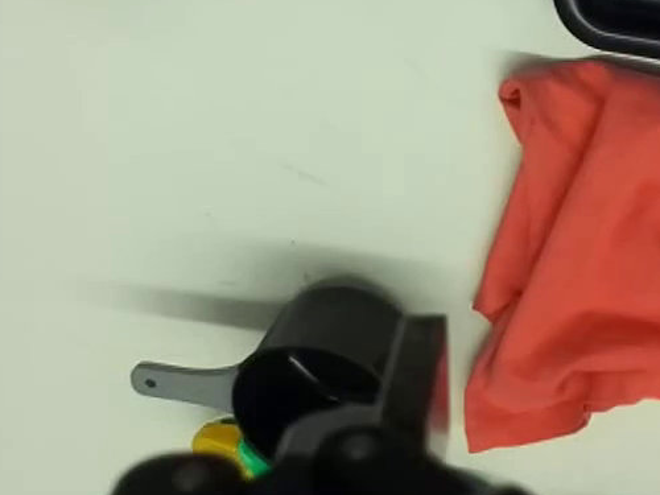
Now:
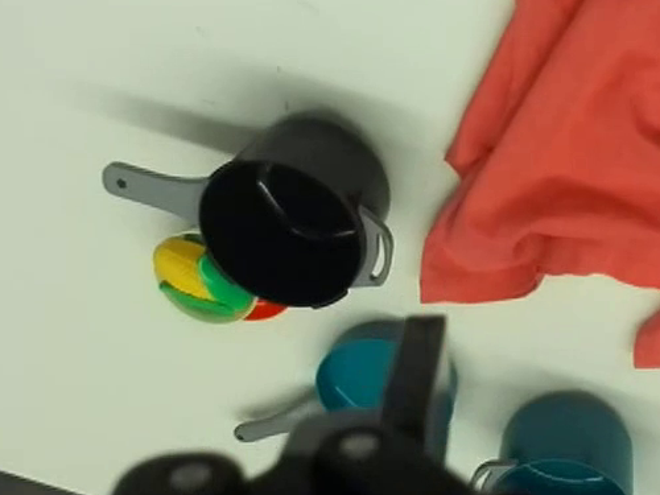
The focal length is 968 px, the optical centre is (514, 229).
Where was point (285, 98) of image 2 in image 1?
[303, 269]
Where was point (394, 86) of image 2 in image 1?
[411, 244]
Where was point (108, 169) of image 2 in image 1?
[136, 371]
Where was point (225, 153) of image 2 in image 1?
[252, 332]
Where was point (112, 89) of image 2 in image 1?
[130, 284]
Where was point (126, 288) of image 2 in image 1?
hidden
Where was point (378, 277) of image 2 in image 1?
hidden
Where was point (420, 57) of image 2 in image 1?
[434, 213]
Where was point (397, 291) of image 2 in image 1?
[443, 441]
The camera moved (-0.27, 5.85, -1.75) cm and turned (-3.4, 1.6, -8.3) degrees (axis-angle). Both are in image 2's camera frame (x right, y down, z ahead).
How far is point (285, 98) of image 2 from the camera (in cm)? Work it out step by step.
Same point in image 1: (303, 269)
Lens distortion: small
Corrected for the turn = (303, 269) rotated by (3.4, -1.6, 8.3) degrees = (275, 179)
Parallax in y = 179 − 98 = 81 px
Pixels from centre = 179 − 229 = -50 px
Depth = (focal length × move down − pixels from centre × move ahead) ÷ parallax = (968 × 5.85 − (-50) × (-1.75)) ÷ 81 = (5662.8 − 87.5) ÷ 81 = 5575.3 ÷ 81 = 68.8 cm
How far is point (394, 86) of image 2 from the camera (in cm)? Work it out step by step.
Same point in image 1: (411, 244)
Lens distortion: small
Corrected for the turn = (411, 244) rotated by (3.4, -1.6, 8.3) degrees = (387, 170)
Parallax in y = 170 − 86 = 84 px
Pixels from centre = 170 − 229 = -59 px
Depth = (focal length × move down − pixels from centre × move ahead) ÷ parallax = (968 × 5.85 − (-59) × (-1.75)) ÷ 84 = (5662.8 − 103.25) ÷ 84 = 5559.55 ÷ 84 = 66.2 cm
